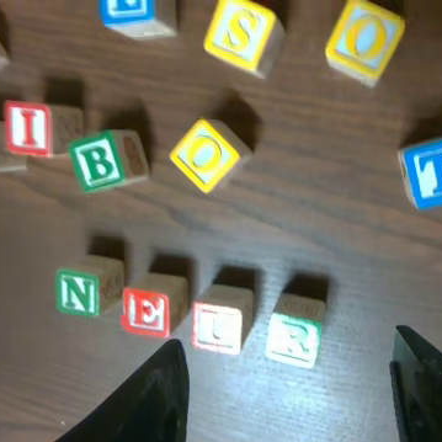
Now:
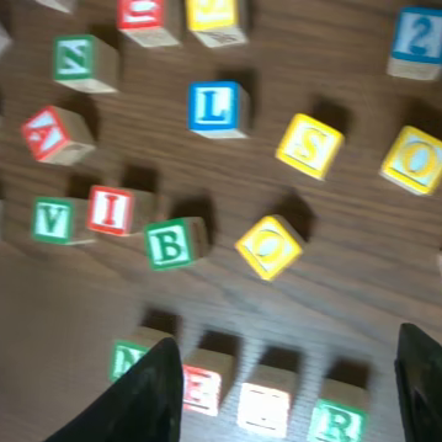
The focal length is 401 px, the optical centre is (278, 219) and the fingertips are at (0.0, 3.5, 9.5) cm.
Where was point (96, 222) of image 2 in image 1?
[16, 143]
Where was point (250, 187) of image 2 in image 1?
[186, 93]
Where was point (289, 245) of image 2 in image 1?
[227, 152]
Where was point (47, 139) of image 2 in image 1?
out of view
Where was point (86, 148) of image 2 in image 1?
out of view
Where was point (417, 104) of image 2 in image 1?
out of view
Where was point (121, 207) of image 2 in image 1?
[40, 123]
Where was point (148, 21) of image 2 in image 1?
out of view
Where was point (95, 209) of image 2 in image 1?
[12, 129]
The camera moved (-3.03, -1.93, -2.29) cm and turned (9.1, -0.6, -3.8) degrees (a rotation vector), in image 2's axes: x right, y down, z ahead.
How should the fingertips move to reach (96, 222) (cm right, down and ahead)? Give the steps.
In image 1: (16, 143)
Lens distortion: small
With the camera's turn undone = (16, 143) rotated by (-9.1, 0.6, 3.8) degrees = (31, 191)
Parallax in x = 31 - 96 = -65 px
Pixels from centre = 31 - 278 = -247 px
Depth = (focal length * move right - pixels from centre * move ahead) / parallax = (401 * (-3.03) - (-247) * (-2.29)) / (-65) = (-1215.03 - 565.63) / (-65) = -1780.66 / (-65) = 27.4 cm
Right of the camera = (x - centre x) * depth / focal length = (96 - 278) * 27.4 / 401 = -12.4 cm
Down from the camera = (y - centre y) * depth / focal length = (222 - 219) * 27.4 / 401 = 0.2 cm
Offset = (right, down, depth) - fingertips = (-12.4, 0.2, 27.4) - (0.0, 3.5, 9.5) = (-12.4, -3.3, 17.9) cm
Would closing now pinch that exact spot? no
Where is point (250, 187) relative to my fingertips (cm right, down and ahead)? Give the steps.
In image 1: (186, 93)
Lens distortion: small
With the camera's turn undone = (186, 93) rotated by (-9.1, 0.6, 3.8) degrees = (200, 155)
Parallax in x = 200 - 250 = -50 px
Pixels from centre = 200 - 278 = -78 px
Depth = (focal length * move right - pixels from centre * move ahead) / parallax = (401 * (-3.03) - (-78) * (-2.29)) / (-50) = (-1215.03 - 178.62) / (-50) = -1393.65 / (-50) = 27.9 cm
Right of the camera = (x - centre x) * depth / focal length = (250 - 278) * 27.9 / 401 = -1.9 cm
Down from the camera = (y - centre y) * depth / focal length = (187 - 219) * 27.9 / 401 = -2.2 cm
Offset = (right, down, depth) - fingertips = (-1.9, -2.2, 27.9) - (0.0, 3.5, 9.5) = (-1.9, -5.7, 18.4) cm
Would closing now pinch that exact spot? no
